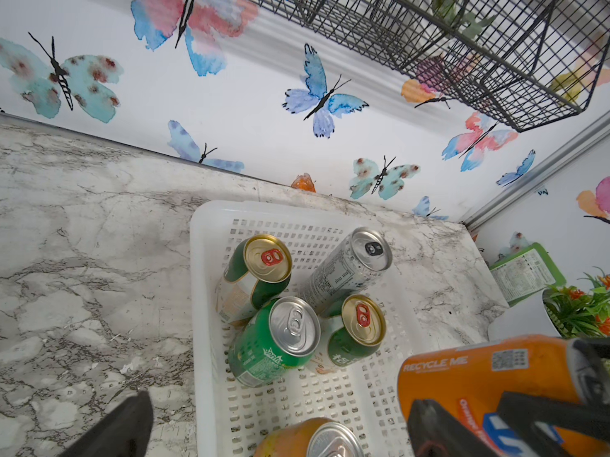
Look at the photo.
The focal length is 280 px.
### Compared with the orange can at column 310, row 456, does the bright green can at column 277, row 342 have more room between it and the photo's bottom edge?
Yes

### Suppose the gripper picks items starting from the bottom of the frame and working up. Which of the silver can at column 357, row 263 or the orange can at column 310, row 456 does it pick second?
The silver can

